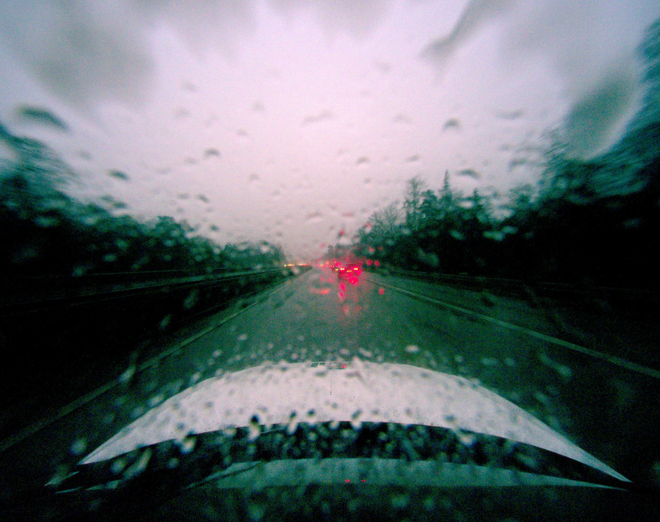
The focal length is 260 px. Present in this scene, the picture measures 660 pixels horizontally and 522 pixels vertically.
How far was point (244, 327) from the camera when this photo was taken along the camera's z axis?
20.0ft

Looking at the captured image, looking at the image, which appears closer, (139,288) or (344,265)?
(139,288)

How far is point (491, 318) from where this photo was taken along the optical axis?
7117 millimetres

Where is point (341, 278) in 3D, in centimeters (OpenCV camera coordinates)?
(101, 152, 2350)

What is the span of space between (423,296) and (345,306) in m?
4.62

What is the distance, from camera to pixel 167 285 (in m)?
8.35

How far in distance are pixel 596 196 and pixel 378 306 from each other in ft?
70.4

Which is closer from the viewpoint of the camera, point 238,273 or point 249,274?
point 238,273

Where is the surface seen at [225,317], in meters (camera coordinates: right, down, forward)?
(-3.01, 1.59, 7.45)

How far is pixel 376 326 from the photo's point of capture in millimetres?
6236

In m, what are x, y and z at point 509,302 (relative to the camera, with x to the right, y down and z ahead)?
(8.71, 1.98, 12.69)

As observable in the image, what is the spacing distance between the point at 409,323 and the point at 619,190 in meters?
18.9

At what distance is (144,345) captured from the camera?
5.13m

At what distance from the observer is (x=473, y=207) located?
178 feet

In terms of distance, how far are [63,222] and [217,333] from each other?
35.7m

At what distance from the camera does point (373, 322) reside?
21.6 feet

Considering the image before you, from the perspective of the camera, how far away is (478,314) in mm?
7741

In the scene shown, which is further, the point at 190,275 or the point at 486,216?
the point at 486,216

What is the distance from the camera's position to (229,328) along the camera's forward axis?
6.18m

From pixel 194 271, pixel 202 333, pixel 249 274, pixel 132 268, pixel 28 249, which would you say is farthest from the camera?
pixel 132 268

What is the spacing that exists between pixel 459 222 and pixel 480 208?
107 feet

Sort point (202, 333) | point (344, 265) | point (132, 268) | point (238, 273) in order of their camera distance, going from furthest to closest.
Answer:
point (132, 268), point (344, 265), point (238, 273), point (202, 333)

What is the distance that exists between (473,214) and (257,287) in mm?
52996
